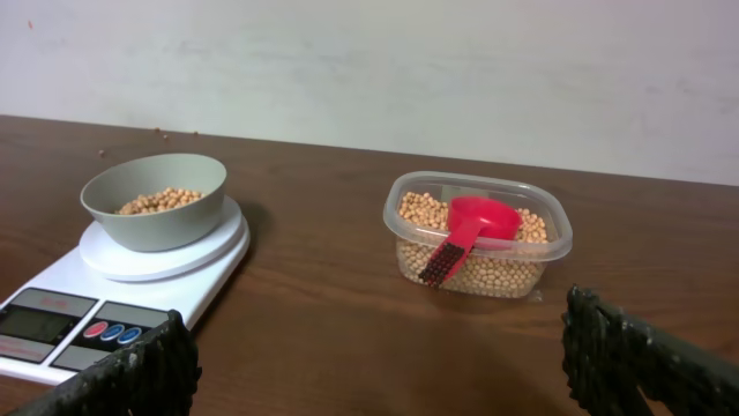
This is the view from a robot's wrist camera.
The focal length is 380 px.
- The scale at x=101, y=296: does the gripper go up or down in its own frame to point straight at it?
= down
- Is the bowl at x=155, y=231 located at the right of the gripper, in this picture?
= no
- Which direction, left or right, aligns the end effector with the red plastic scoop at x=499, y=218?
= right
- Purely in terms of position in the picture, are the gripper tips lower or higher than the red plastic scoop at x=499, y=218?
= lower
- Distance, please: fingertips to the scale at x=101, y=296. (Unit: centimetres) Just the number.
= 29.9
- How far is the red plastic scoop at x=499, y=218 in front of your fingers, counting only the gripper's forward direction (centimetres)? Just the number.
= 23.8
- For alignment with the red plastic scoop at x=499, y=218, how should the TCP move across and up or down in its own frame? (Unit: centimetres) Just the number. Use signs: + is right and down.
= (12.1, 8.3)
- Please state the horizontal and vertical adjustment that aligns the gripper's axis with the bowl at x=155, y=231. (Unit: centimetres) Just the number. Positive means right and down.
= (-17.2, 7.3)
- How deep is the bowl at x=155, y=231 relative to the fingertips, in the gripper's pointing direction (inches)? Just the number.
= 7.6
